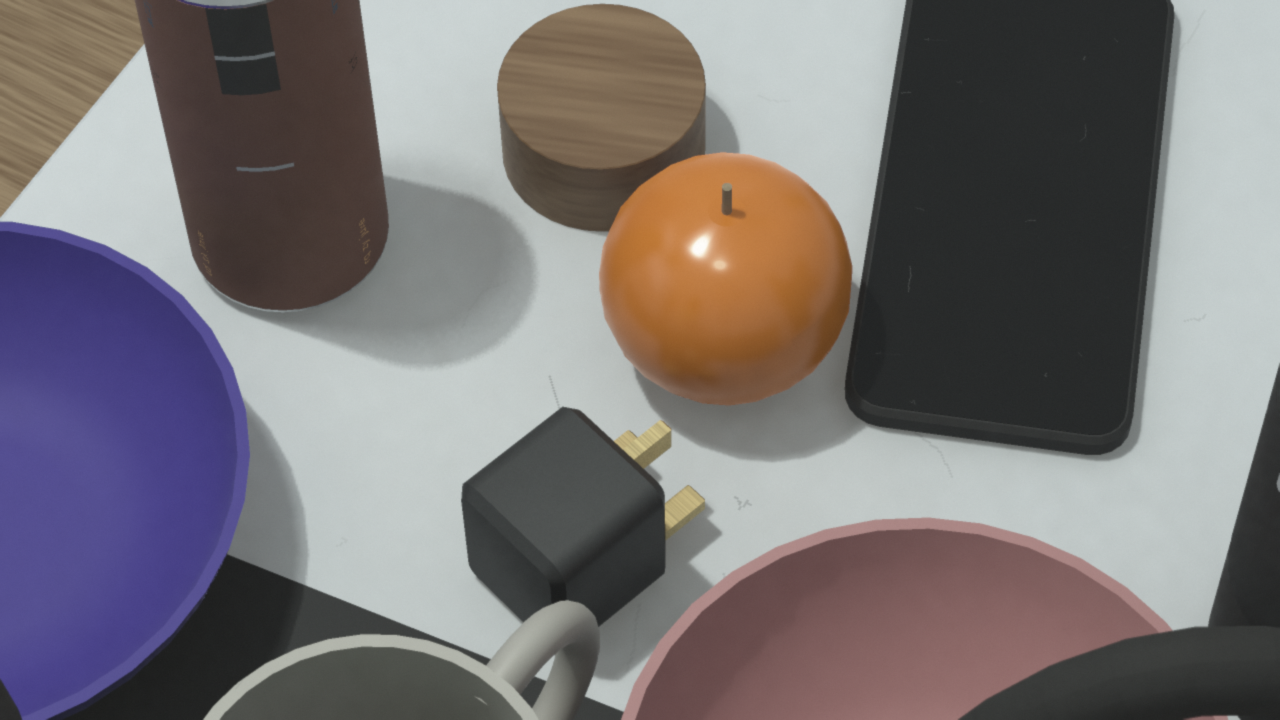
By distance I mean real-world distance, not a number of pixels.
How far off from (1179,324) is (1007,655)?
0.124m

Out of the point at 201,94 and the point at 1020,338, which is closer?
the point at 201,94

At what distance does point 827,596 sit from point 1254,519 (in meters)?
0.102

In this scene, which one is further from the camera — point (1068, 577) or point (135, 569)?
point (135, 569)

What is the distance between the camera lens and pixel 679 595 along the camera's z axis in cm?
81.1

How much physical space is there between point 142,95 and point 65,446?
0.382 feet

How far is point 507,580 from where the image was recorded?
0.794 m

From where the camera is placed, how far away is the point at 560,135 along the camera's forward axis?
33.58 inches

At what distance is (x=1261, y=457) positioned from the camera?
0.722 metres

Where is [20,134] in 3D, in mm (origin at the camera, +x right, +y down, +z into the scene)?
(-340, -124, 1793)

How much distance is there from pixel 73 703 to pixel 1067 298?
27.6 cm

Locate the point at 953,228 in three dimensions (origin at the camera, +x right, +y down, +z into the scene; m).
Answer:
(0.083, -0.035, 0.860)

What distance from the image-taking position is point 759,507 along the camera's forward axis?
824 mm

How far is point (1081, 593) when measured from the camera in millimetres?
756

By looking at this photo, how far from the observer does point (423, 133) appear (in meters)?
0.890

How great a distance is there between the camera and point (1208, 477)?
2.713ft

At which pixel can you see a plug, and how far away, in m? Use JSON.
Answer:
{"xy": [573, 517], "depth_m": 0.775}

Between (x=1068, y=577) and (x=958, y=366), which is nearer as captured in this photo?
(x=1068, y=577)
